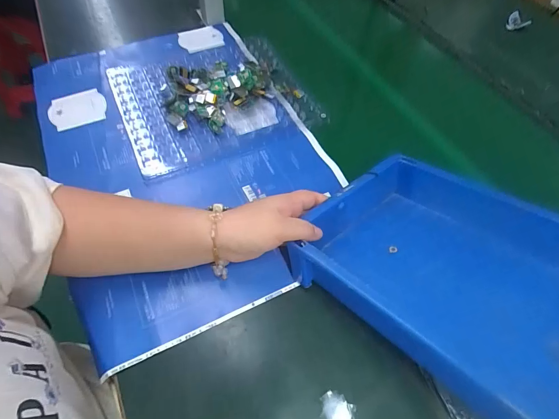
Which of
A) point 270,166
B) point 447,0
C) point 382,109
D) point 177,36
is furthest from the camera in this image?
point 447,0

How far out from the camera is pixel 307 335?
35.6 centimetres

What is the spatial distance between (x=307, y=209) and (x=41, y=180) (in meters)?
0.268

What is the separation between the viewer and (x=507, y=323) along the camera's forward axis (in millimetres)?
307

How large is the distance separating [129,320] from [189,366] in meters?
0.081

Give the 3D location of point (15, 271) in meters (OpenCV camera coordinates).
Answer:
(-0.197, 0.046, 0.249)

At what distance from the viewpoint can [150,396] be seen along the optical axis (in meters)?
0.333

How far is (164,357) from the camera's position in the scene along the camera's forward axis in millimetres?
341

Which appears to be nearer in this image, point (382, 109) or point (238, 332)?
point (238, 332)

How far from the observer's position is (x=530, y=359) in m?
0.281

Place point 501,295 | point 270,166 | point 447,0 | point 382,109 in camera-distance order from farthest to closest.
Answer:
point 447,0 → point 382,109 → point 270,166 → point 501,295

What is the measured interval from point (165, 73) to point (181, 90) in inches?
2.40

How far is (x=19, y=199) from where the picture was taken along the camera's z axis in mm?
295

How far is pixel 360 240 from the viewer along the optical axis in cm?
40.2

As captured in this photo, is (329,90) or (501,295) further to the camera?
(329,90)

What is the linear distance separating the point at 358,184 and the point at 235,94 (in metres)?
0.260

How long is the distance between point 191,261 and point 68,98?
39.1 cm

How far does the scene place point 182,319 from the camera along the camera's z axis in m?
0.359

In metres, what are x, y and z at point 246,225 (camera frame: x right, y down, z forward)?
(-0.033, 0.015, 0.327)

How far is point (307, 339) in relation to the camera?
355 mm

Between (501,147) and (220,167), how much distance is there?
1091 mm

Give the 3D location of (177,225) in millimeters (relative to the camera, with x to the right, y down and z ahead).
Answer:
(-103, 16, 336)

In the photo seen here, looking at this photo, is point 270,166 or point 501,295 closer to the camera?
point 501,295
